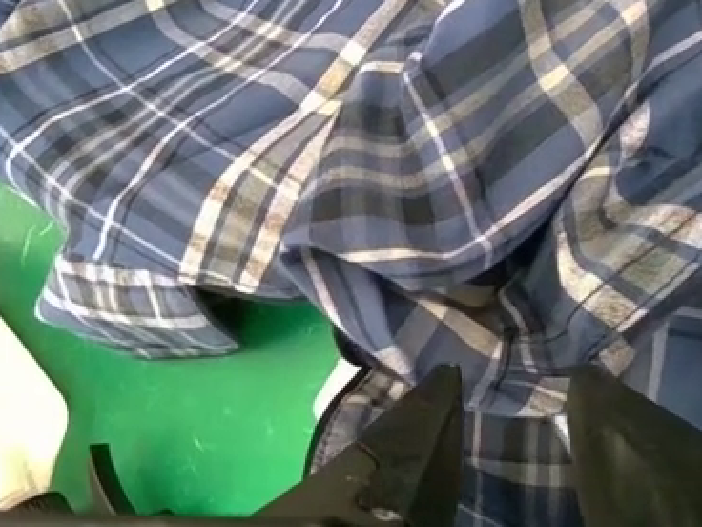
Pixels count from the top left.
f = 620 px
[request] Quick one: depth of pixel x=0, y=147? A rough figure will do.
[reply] I'd say 8 in.
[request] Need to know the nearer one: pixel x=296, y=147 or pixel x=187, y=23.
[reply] Pixel x=296, y=147, I think.
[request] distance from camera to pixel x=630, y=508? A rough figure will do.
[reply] Estimated at 3 in.
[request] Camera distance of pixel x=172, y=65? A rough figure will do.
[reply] Roughly 9 in.
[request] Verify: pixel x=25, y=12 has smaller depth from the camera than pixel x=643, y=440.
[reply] no
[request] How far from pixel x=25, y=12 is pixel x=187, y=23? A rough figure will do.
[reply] I get 2 in.
